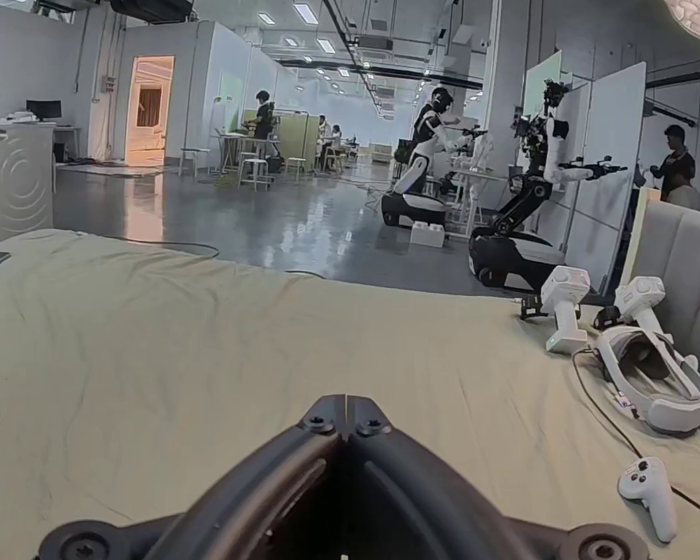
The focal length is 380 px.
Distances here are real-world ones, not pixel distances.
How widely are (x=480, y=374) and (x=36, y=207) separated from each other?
113.53 inches

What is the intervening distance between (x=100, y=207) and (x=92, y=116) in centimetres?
392.4

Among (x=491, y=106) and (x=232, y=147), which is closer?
(x=491, y=106)

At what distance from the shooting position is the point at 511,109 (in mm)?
4965

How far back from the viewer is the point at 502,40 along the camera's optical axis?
15.294 feet

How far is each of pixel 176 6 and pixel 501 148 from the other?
6273mm

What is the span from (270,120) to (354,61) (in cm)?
195.8

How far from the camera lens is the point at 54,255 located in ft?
2.79

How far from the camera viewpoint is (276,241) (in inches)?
118.81

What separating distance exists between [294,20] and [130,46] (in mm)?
3451

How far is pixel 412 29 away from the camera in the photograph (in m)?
6.23

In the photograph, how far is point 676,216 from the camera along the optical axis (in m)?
0.73

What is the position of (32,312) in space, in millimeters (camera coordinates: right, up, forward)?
(-627, -84, 572)

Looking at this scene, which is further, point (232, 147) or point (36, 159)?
point (232, 147)

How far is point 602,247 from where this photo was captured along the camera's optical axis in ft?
8.00

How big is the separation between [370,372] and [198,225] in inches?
117.99

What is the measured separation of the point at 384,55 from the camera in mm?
6355

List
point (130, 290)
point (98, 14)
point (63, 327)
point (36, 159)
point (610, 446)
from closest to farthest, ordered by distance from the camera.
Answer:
point (610, 446)
point (63, 327)
point (130, 290)
point (36, 159)
point (98, 14)

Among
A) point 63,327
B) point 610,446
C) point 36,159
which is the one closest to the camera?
point 610,446

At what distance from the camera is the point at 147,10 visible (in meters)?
4.94

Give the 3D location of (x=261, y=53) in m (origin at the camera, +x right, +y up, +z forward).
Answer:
(-1.783, 4.414, 6.367)

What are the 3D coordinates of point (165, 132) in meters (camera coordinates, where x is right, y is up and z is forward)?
(-3.599, 2.759, 6.303)

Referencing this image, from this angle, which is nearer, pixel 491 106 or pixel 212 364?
pixel 212 364
